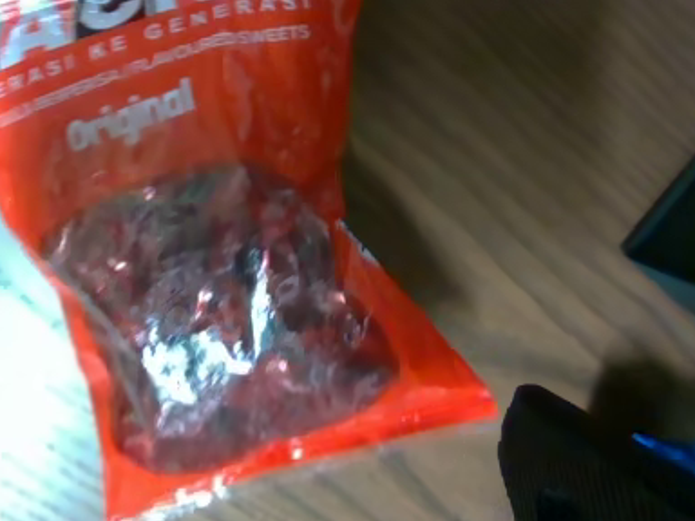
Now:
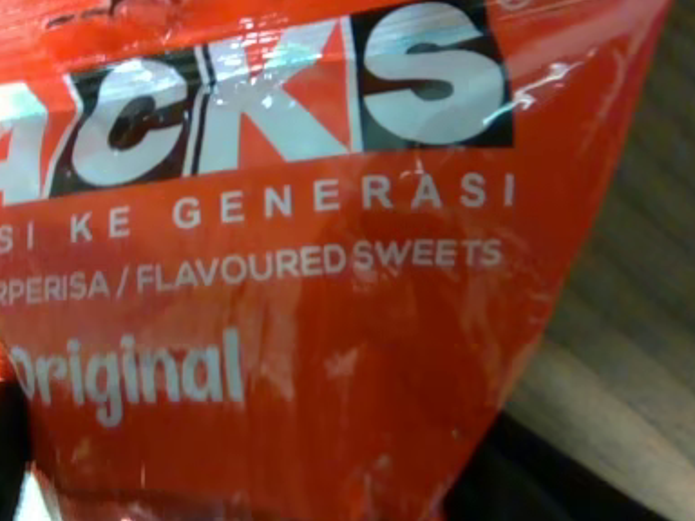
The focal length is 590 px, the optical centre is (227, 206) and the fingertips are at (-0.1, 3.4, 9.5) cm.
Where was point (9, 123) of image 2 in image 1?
[33, 13]
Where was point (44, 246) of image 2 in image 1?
[78, 65]
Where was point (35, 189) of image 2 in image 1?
[64, 38]
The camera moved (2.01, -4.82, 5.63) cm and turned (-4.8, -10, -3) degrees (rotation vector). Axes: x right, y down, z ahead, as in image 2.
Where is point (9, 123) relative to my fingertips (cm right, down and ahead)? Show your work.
Match in image 1: (33, 13)
Lens distortion: small
Without the rotation = (33, 13) rotated by (4.8, 10, 3) degrees = (149, -42)
Parallax in y = -42 - 123 = -165 px
Pixels from centre = -42 - 206 = -248 px
Depth = (focal length * move down - pixels from centre * move ahead) / parallax = (590 * (-4.82) - (-248) * 5.63) / (-165) = (-2843.8 - (-1396.24)) / (-165) = -1447.56 / (-165) = 8.8 cm
Right of the camera = (x - centre x) * depth / focal length = (9 - 227) * 8.8 / 590 = -3.3 cm
Down from the camera = (y - centre y) * depth / focal length = (123 - 206) * 8.8 / 590 = -1.2 cm
Offset = (right, down, depth) - fingertips = (-3.3, -1.2, 8.8) - (-0.1, 3.4, 9.5) = (-3.2, -4.6, -0.7) cm
Would the fingertips close on that exact spot? no
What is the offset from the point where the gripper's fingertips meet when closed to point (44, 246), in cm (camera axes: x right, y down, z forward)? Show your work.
Match in image 1: (78, 65)
Lens distortion: small
Without the rotation = (78, 65) rotated by (4.8, 10, 3) degrees = (190, 11)
Parallax in y = 11 - 246 = -235 px
Pixels from centre = 11 - 206 = -195 px
Depth = (focal length * move down - pixels from centre * move ahead) / parallax = (590 * (-4.82) - (-195) * 5.63) / (-235) = (-2843.8 - (-1097.85)) / (-235) = -1745.95 / (-235) = 7.4 cm
Right of the camera = (x - centre x) * depth / focal length = (44 - 227) * 7.4 / 590 = -2.3 cm
Down from the camera = (y - centre y) * depth / focal length = (246 - 206) * 7.4 / 590 = 0.5 cm
Offset = (right, down, depth) - fingertips = (-2.3, 0.5, 7.4) - (-0.1, 3.4, 9.5) = (-2.2, -2.9, -2.1) cm
Would the fingertips close on that exact spot? no
